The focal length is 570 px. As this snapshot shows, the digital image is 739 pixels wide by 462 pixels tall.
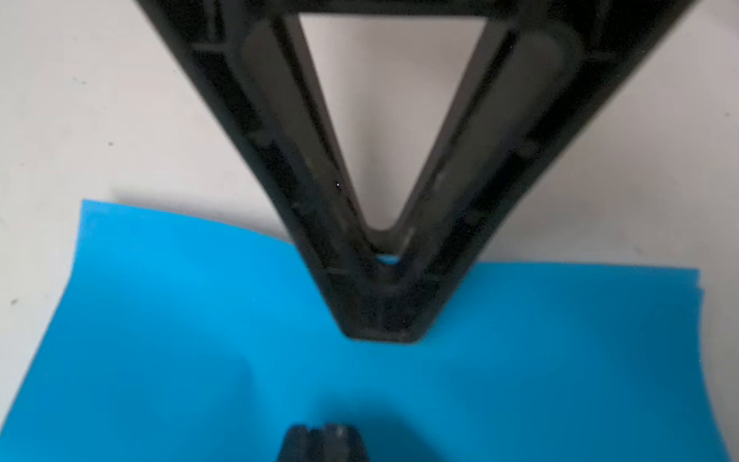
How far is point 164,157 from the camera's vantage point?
0.123 m

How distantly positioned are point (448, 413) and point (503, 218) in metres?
0.040

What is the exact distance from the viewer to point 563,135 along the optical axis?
0.253 feet

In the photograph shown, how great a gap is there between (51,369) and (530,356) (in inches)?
3.55

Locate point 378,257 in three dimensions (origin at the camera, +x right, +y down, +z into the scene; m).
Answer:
(0.001, 0.004, 0.110)

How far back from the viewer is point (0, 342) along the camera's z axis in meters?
0.106

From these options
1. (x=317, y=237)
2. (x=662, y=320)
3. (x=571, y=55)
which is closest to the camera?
(x=571, y=55)

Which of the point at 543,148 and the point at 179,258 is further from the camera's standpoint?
the point at 179,258

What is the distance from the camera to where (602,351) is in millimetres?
117

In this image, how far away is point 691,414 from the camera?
11.5cm

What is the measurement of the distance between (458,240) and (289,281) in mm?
37

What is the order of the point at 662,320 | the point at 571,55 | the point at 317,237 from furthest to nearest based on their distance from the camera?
the point at 662,320
the point at 317,237
the point at 571,55

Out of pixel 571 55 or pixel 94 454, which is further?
pixel 94 454

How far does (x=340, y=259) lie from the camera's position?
99 mm

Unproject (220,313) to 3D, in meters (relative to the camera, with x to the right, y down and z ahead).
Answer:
(-0.029, 0.014, 0.112)

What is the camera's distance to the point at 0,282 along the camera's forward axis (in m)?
0.110

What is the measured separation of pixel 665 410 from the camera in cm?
11.5

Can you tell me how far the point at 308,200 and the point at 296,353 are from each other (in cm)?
3.3

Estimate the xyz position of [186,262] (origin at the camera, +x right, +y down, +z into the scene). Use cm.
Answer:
(-3.7, 0.5, 11.3)

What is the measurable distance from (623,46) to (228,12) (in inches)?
1.84

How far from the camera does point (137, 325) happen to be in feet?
0.359

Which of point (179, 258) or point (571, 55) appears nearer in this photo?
point (571, 55)
